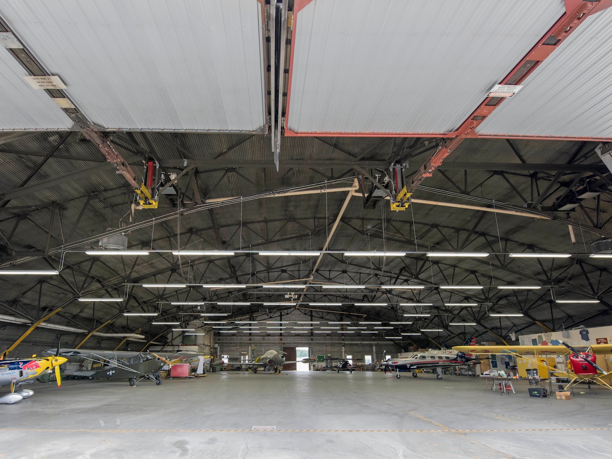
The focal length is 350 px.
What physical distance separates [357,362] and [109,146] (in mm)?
45335

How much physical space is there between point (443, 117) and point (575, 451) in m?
5.57

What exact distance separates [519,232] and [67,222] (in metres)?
21.0

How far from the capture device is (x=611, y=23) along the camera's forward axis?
4.82 meters

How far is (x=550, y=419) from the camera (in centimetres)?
852

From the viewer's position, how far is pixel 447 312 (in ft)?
115

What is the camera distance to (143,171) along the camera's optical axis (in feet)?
32.8

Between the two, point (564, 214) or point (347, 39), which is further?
point (564, 214)

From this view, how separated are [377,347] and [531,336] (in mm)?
22395

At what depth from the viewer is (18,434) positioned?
5.91m

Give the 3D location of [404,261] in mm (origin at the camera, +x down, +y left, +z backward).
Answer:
(2208, -6643, -25192)

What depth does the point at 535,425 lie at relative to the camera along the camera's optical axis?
7688mm

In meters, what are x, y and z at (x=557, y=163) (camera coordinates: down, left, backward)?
(-2.23, -8.42, -12.82)

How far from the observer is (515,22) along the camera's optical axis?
460 cm

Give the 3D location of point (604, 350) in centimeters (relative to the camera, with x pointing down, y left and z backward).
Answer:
(480, -1175, -1522)

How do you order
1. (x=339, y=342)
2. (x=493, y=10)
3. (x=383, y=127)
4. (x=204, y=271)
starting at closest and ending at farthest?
(x=493, y=10) → (x=383, y=127) → (x=204, y=271) → (x=339, y=342)

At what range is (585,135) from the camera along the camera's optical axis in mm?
7203

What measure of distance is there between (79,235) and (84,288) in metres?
7.37

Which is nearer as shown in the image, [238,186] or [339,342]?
[238,186]

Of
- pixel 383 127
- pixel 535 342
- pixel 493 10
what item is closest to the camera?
pixel 493 10

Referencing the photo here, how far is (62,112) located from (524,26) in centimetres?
705

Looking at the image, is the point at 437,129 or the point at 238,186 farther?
the point at 238,186

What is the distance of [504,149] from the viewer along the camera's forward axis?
12.3 m
